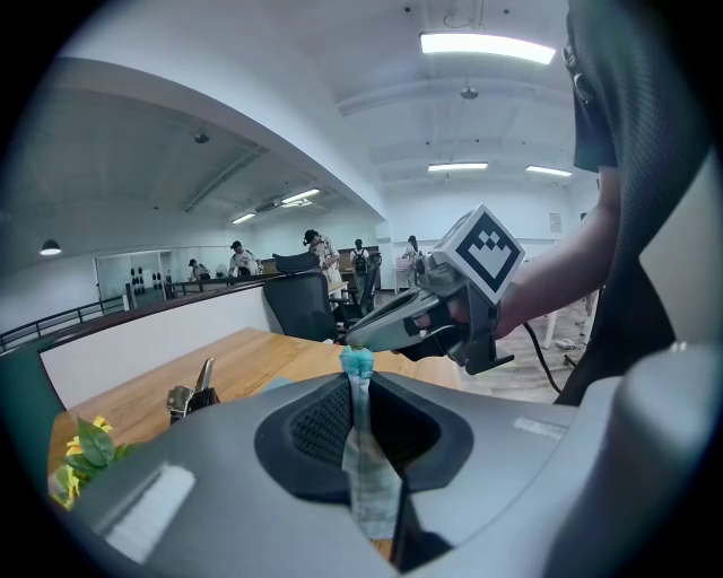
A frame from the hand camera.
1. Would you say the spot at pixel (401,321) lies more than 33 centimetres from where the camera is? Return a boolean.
false
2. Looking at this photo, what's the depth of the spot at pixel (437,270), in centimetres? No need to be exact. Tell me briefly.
The camera sees the spot at pixel (437,270) at a depth of 16 centimetres.
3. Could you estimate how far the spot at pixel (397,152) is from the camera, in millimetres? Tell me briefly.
The spot at pixel (397,152) is at a depth of 2897 millimetres.
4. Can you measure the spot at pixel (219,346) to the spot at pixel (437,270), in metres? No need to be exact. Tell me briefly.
distance from the spot at pixel (219,346) to the spot at pixel (437,270) is roughly 0.88 metres
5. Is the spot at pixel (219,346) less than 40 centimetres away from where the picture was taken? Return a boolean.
false
